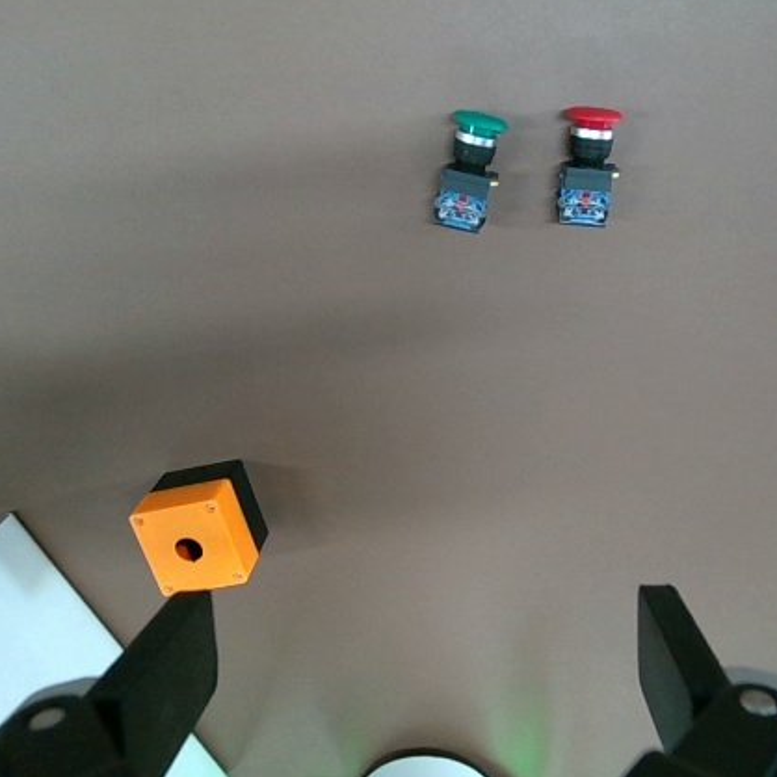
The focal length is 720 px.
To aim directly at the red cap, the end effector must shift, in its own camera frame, up.
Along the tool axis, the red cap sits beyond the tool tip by 34 centimetres.
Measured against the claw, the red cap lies right.
